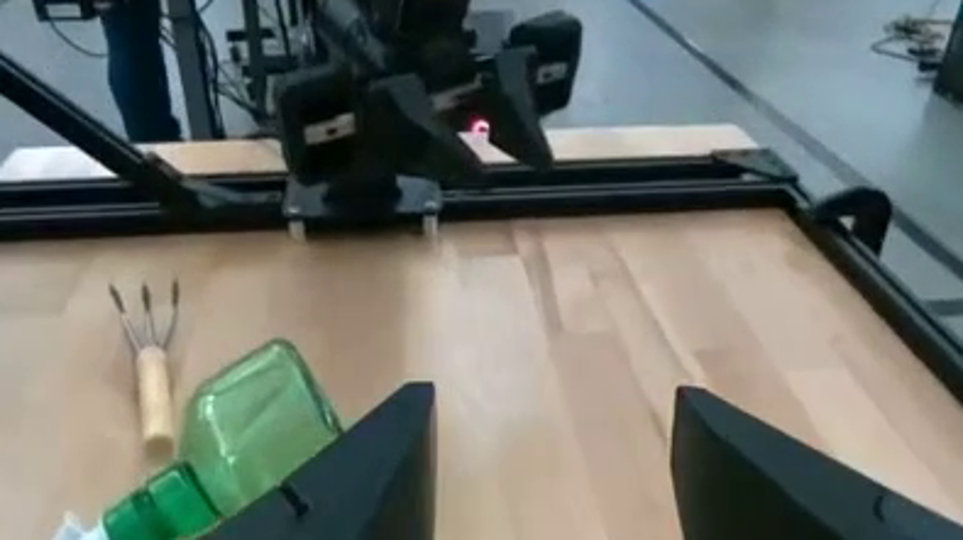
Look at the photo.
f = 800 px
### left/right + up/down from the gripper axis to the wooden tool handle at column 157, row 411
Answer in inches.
It's 7.9 in left and 6.7 in down.

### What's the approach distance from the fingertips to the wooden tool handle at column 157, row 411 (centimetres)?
Approximately 30.4 cm.

